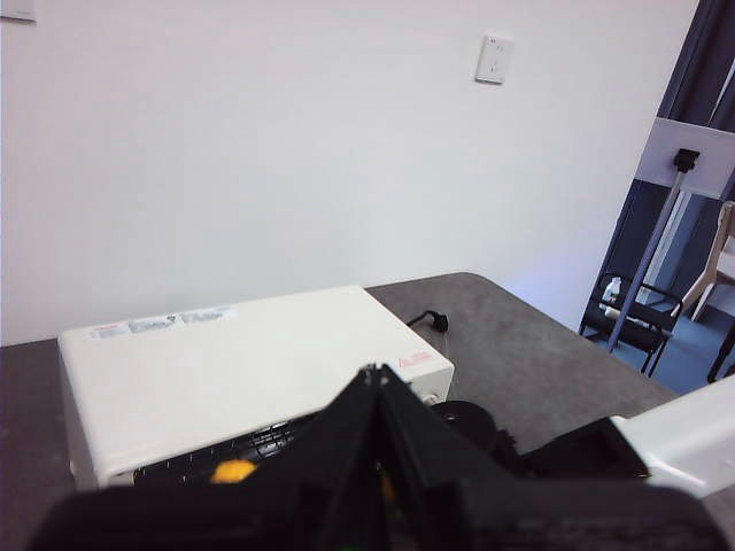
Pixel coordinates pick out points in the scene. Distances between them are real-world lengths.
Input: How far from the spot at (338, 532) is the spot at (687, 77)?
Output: About 104.1 inches
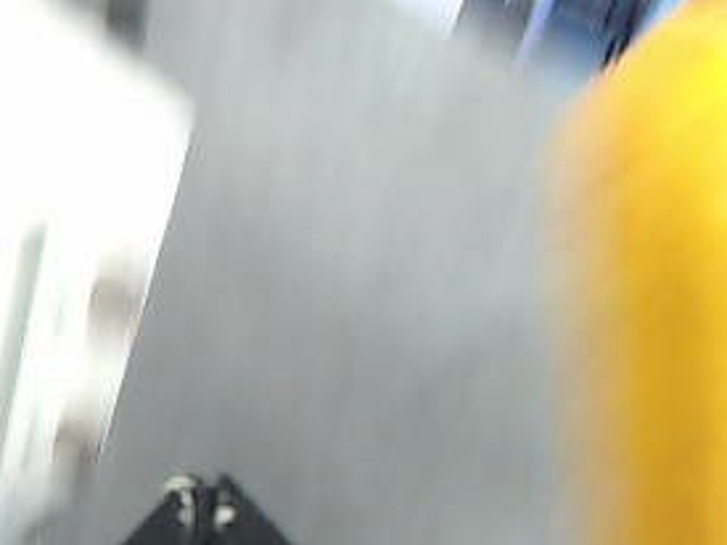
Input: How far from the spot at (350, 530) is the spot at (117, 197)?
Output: About 9.6 inches
